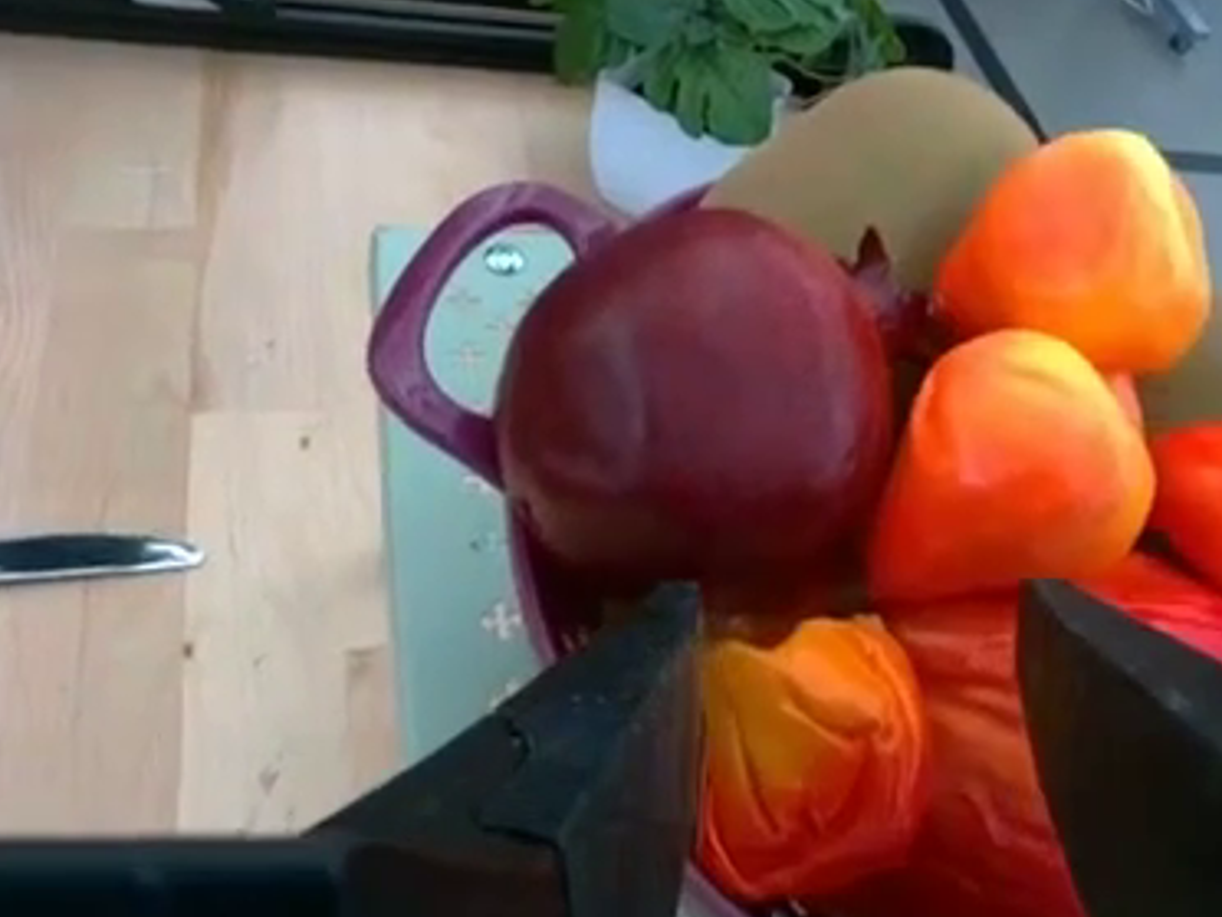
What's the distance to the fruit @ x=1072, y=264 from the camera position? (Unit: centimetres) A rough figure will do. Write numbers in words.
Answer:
thirteen centimetres
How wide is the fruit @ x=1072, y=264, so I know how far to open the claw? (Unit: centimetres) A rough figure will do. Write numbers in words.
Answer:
three centimetres
